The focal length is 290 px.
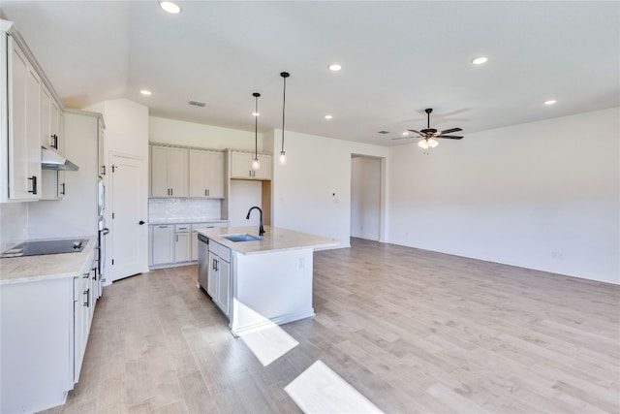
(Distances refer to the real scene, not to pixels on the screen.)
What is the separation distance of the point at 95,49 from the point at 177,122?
314cm

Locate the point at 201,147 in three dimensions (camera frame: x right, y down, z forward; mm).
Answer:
(-2153, -1178, 5746)

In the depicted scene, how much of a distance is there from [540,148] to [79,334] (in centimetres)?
730

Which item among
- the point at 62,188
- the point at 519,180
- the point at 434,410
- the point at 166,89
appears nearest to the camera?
the point at 434,410

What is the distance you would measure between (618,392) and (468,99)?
3.76 meters

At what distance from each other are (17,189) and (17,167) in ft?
0.48

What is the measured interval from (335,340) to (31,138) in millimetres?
2974

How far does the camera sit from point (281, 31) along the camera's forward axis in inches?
104

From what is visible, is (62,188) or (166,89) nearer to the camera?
(62,188)

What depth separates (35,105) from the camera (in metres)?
2.24

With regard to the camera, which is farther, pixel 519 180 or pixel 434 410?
pixel 519 180

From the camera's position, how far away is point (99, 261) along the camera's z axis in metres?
3.56

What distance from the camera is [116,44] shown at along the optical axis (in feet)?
8.94

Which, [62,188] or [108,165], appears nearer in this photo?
[62,188]

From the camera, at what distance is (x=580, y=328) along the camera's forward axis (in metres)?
3.10

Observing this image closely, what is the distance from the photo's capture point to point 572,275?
5.17m

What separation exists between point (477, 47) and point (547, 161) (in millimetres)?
3955

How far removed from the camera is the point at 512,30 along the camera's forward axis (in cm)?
256

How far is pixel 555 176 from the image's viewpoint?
5379 millimetres

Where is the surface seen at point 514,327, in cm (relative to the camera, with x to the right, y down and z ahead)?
(220, 129, 309)

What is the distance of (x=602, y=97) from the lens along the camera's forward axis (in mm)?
4262

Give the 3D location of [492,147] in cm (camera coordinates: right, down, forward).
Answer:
(394, -127, 622)

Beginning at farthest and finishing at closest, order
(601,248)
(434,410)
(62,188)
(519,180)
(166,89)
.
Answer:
(519,180)
(601,248)
(166,89)
(62,188)
(434,410)
